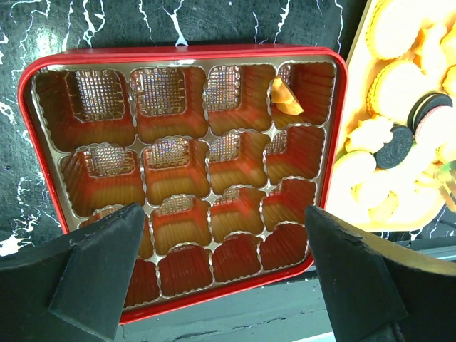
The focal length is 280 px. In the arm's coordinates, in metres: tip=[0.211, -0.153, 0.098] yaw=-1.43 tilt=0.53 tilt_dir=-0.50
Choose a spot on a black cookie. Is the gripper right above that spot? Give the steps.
Black cookie: at (395, 151)
Where the gripper would land: (202, 170)
Offset right in the picture ≈ 0.204 m
Offset up in the picture ≈ -0.016 m, ignoring height (the point only appears above the landing spot because of the viewpoint)
Picture right, in the arm's axes = (cos(yaw), sin(yaw)) = (cos(-1.43), sin(-1.43)) = (0.140, -0.990)
Picture up, in the arm's axes = (-sin(yaw), cos(yaw)) = (0.990, 0.140)
Move = offset right × picture right + offset up × picture up = 0.204 × (0.140, -0.990) + (-0.016) × (0.990, 0.140) = (0.013, -0.204) m
Target = tip + move = (0.211, -0.153) + (0.013, -0.204) = (0.224, -0.357) m
Distance to move = √(0.013² + (-0.204)²) = 0.204 m
Lined up (within 0.02 m)? 0.204 ≥ 0.02, so no
